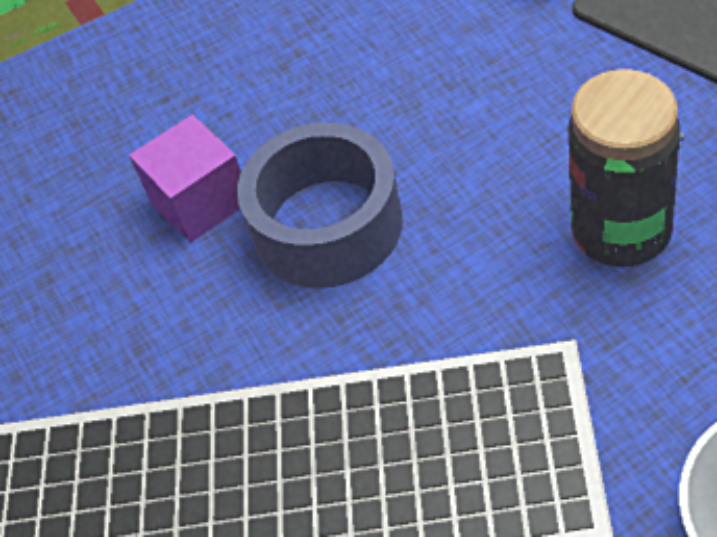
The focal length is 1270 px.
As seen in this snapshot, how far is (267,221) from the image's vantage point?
2.642 feet

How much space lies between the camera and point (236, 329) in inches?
32.32

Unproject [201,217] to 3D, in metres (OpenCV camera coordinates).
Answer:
(-0.102, -0.034, 0.856)

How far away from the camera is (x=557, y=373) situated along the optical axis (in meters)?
0.747

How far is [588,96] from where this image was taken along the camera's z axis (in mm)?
727

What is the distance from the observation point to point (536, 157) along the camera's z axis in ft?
2.836

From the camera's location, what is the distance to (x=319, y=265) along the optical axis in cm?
80.8

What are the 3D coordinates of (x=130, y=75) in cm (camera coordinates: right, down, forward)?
(-16.6, -14.3, 96.5)

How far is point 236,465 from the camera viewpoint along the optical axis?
74.8cm

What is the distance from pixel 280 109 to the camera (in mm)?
924

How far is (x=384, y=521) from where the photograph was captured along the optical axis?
71.6 centimetres
